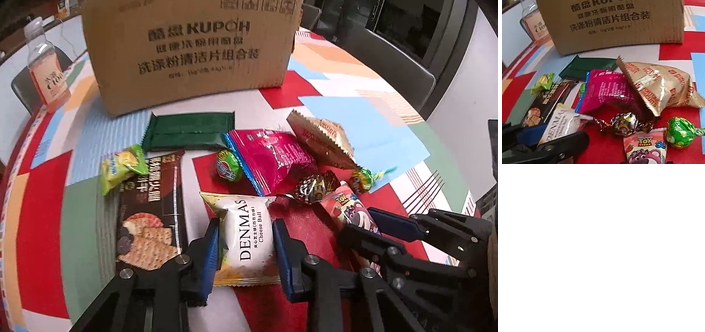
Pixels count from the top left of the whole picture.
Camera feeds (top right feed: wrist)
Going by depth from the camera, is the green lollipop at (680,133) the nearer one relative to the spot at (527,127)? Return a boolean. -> True
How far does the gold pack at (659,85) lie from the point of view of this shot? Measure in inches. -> ~4.8 inches.
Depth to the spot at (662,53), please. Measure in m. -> ~0.225 meters.
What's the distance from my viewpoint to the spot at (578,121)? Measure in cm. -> ~14.4 centimeters.
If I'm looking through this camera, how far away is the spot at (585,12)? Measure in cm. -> ~23.9 centimeters.
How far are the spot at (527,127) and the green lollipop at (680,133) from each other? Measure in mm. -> ~142 millimeters.
